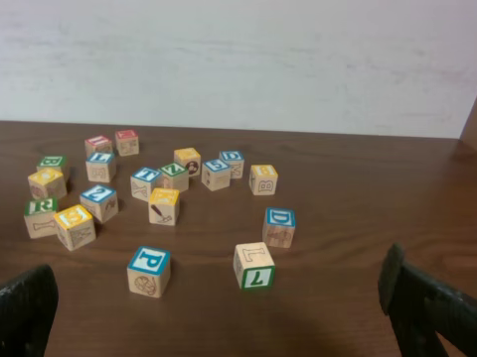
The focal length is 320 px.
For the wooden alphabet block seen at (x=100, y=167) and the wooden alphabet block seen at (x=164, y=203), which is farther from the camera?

I'd go with the wooden alphabet block seen at (x=100, y=167).

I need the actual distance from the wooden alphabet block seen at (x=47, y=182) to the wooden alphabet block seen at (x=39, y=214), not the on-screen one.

About 5.8 cm, straight-line.

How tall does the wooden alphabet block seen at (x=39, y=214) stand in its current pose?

It stands 3.2 cm high.

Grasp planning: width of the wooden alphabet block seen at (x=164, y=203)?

roughly 3.2 cm

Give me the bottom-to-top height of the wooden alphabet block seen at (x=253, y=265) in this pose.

Its top is 3.2 cm up.

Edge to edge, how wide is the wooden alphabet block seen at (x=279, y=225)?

3.2 cm

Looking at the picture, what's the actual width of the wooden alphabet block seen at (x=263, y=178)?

Something like 3.5 cm.

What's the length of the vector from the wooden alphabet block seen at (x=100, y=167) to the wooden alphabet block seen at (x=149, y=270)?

Looks like 20.2 cm.

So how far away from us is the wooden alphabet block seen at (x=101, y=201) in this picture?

Roughly 35.0 cm.

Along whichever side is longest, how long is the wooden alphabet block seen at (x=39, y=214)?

Best guess, 3.9 cm.

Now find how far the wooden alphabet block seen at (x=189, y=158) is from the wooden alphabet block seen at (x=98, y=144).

13.6 cm or so.

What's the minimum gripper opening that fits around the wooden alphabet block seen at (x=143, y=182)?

It measures about 3.4 cm.

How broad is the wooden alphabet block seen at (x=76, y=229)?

It's about 3.6 cm across.

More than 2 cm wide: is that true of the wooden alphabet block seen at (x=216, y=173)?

yes

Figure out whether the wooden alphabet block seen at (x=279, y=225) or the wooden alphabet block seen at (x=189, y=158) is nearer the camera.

The wooden alphabet block seen at (x=279, y=225).

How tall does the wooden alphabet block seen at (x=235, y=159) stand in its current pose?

I'd say 3.3 cm.

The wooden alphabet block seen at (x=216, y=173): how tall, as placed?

It's 3.4 cm tall.

